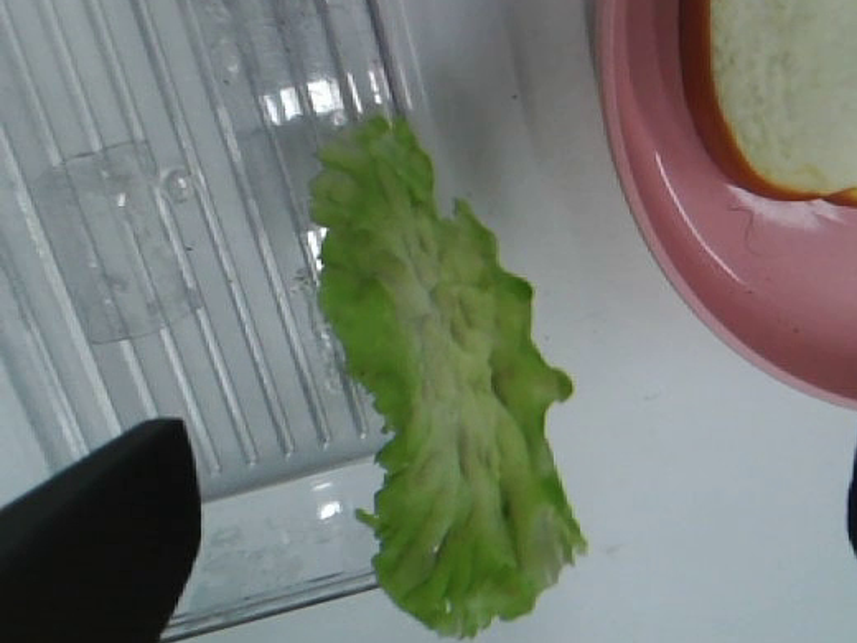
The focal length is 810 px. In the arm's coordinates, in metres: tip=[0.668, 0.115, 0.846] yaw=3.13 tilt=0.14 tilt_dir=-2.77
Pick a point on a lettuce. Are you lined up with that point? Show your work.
Lettuce: at (473, 525)
Where the gripper would land: (496, 363)
Gap right in the picture ≈ -0.006 m
Gap up in the picture ≈ -0.022 m
Picture right, in the arm's axes = (cos(yaw), sin(yaw)) = (cos(3.13), sin(3.13)) = (-1.000, 0.012)
Picture up, in the arm's axes = (-sin(yaw), cos(yaw)) = (-0.012, -1.000)
Move = gap right × picture right + gap up × picture up = -0.006 × (-1.000, 0.012) + (-0.022) × (-0.012, -1.000) = (0.006, 0.022) m
Goal = tip + move = (0.668, 0.115) + (0.006, 0.022) = (0.674, 0.137) m
Length of the move = √(0.006² + 0.022²) = 0.023 m
Lined up (within 0.02 m)? 0.023 ≥ 0.02, so no
